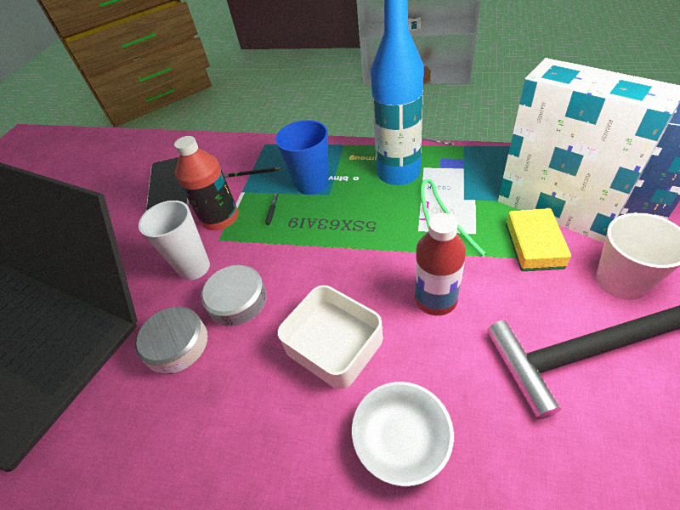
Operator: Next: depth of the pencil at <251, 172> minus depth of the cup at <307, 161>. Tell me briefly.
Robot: 11.7 centimetres behind.
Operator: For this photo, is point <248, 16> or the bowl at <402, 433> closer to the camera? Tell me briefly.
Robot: The bowl at <402, 433>, it seems.
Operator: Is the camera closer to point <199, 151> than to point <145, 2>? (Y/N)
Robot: Y
